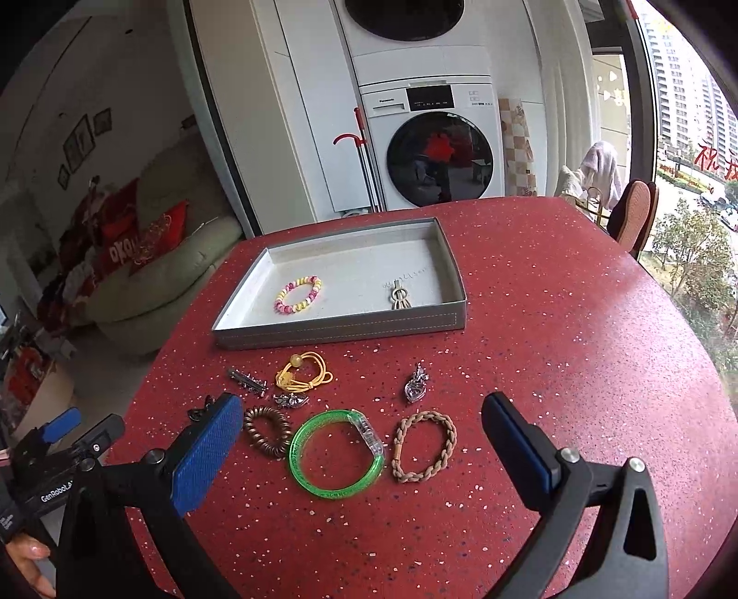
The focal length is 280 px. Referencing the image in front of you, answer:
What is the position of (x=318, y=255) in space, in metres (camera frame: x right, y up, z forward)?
(-0.071, 0.098, 0.466)

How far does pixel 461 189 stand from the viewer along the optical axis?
1199 mm

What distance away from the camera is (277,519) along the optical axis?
16.9cm

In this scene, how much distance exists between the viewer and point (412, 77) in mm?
877

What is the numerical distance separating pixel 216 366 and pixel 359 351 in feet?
0.605

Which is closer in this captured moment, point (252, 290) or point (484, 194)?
point (252, 290)

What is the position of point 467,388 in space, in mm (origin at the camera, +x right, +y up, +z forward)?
(92, -63, 226)

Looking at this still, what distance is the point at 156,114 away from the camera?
53.47 inches

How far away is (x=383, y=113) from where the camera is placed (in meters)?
1.009

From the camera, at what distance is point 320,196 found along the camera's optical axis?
120.8 centimetres

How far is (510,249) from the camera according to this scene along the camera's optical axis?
36.7 cm

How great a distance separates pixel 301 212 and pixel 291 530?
1.113 meters

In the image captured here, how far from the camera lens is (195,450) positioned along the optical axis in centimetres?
6.9

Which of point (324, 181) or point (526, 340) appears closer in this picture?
point (526, 340)

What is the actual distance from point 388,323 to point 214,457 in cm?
21.9

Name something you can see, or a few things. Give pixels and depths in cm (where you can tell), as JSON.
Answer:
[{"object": "pink-yellow bead bracelet", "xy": [298, 295]}, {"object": "brown coil tie", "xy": [268, 431]}, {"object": "grey tray", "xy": [339, 328], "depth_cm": 28.9}, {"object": "yellow hair tie", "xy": [305, 372]}, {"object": "chair", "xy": [632, 221]}, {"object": "small metal clip", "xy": [400, 296], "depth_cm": 33.0}]

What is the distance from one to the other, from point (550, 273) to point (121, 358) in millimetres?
2267

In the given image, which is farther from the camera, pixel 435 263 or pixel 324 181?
pixel 324 181
